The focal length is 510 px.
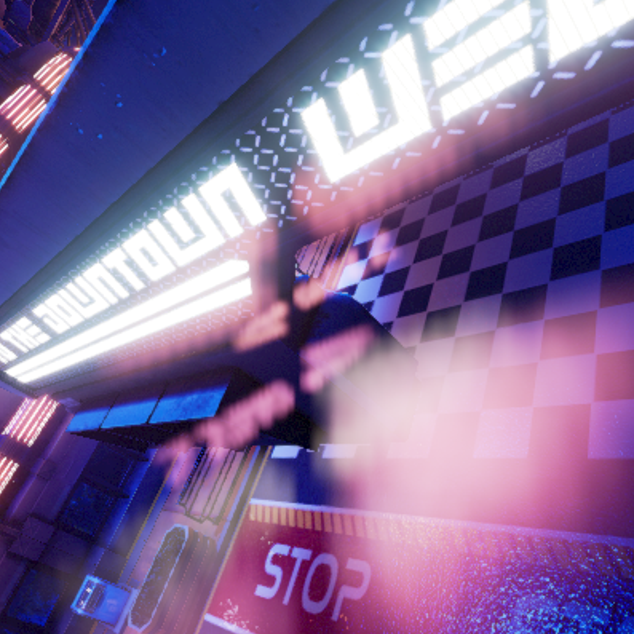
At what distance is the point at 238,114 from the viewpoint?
3.50 feet

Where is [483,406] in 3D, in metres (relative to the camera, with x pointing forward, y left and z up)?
(9.25, -2.95, -1.63)

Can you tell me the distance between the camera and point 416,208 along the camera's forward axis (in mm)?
15202

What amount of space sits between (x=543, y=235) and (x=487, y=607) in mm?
7282

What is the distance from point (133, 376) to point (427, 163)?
197 centimetres

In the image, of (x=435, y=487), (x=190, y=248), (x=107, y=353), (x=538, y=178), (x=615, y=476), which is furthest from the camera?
(x=538, y=178)

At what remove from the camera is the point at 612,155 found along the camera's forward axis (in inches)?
434

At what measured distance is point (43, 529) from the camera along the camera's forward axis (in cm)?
1247

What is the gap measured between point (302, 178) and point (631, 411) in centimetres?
794

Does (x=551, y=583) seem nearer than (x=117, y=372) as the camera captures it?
No

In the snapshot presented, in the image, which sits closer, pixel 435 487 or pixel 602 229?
pixel 435 487

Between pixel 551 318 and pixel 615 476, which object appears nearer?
pixel 615 476

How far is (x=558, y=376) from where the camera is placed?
8631mm

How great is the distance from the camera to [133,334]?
2208 millimetres

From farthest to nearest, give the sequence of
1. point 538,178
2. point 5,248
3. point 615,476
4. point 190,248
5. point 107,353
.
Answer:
point 538,178, point 615,476, point 107,353, point 5,248, point 190,248

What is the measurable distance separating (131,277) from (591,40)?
1491mm

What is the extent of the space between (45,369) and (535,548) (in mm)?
6885

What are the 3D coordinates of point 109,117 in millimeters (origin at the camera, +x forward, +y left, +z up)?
(1154, 471, 447)

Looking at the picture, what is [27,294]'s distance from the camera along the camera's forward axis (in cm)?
218

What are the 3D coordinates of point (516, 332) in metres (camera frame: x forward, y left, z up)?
(9.79, -3.72, -0.33)

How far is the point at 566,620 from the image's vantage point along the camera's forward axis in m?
6.38

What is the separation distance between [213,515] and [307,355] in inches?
469

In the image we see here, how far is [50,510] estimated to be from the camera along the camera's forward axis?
12774 mm
